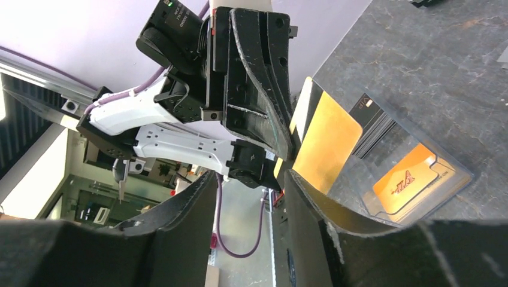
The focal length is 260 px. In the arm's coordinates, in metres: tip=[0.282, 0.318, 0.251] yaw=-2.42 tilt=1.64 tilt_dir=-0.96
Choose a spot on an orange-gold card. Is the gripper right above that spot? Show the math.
Orange-gold card: at (411, 174)
Going straight down, the gripper lands at: (482, 261)
Error right in the image ≈ -0.004 m
Error up in the image ≈ 0.093 m
Image right, in the arm's axes = (cos(yaw), sin(yaw)) = (cos(-2.42), sin(-2.42)) = (-0.751, -0.661)
Image up, in the arm's axes = (-sin(yaw), cos(yaw)) = (0.661, -0.751)
Move = error right × image right + error up × image up = -0.004 × (-0.751, -0.661) + 0.093 × (0.661, -0.751) = (0.064, -0.067) m
Goal = tip + move = (0.282, 0.318) + (0.064, -0.067) = (0.346, 0.251) m
Length of the move = √(0.064² + (-0.067)²) = 0.093 m
Lined up (within 0.02 m)? 0.093 ≥ 0.02, so no
